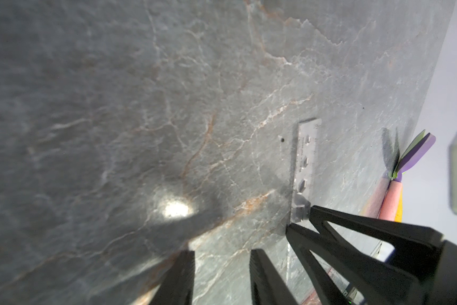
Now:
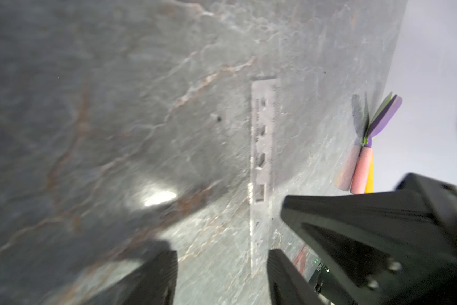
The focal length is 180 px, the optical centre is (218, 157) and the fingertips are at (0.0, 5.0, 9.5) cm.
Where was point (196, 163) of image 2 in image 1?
[262, 173]
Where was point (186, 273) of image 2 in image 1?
[239, 266]
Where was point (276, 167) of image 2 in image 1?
[316, 187]
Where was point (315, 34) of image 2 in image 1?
[358, 76]
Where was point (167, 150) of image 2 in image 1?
[248, 159]
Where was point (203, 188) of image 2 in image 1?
[263, 194]
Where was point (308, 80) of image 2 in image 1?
[349, 114]
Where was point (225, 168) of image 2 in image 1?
[280, 180]
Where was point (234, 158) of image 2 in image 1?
[287, 173]
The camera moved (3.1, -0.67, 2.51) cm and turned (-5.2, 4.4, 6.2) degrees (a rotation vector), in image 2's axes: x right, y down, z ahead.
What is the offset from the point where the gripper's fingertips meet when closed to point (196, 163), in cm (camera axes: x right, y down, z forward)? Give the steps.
Same point in image 1: (262, 173)
Lens distortion: small
Corrected for the turn = (262, 173) rotated by (5.2, -4.4, -6.2) degrees = (248, 153)
Parallax in x = 248 - 196 = 52 px
Pixels from centre = 248 - 218 = 30 px
Depth = (focal length * move right - pixels from centre * move ahead) / parallax = (180 * 3.1 - 30 * 2.51) / 52 = (558 - 75.3) / 52 = 482.7 / 52 = 9.3 cm
Right of the camera = (x - centre x) * depth / focal length = (196 - 218) * 9.3 / 180 = -1.1 cm
Down from the camera = (y - centre y) * depth / focal length = (163 - 157) * 9.3 / 180 = 0.3 cm
Offset = (right, down, depth) - fingertips = (-1.1, 0.3, 9.3) - (0.0, 5.0, 9.5) = (-1.1, -4.7, -0.2) cm
Is that point where the fingertips would close? no
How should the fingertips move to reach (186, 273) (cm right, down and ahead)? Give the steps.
Same point in image 1: (239, 266)
Lens distortion: small
Corrected for the turn = (239, 266) rotated by (5.2, -4.4, -6.2) degrees = (235, 242)
Parallax in x = 235 - 186 = 49 px
Pixels from centre = 235 - 218 = 17 px
Depth = (focal length * move right - pixels from centre * move ahead) / parallax = (180 * 3.1 - 17 * 2.51) / 49 = (558 - 42.67) / 49 = 515.33 / 49 = 10.5 cm
Right of the camera ~ -1.9 cm
Down from the camera ~ 6.4 cm
Offset = (right, down, depth) - fingertips = (-1.9, 6.4, 10.5) - (0.0, 5.0, 9.5) = (-1.9, 1.4, 1.0) cm
Is that point where the fingertips would close? maybe
